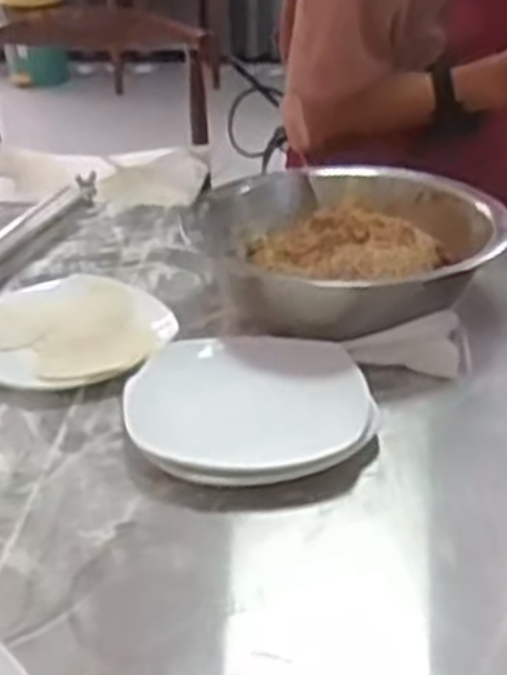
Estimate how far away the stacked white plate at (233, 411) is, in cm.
77.7
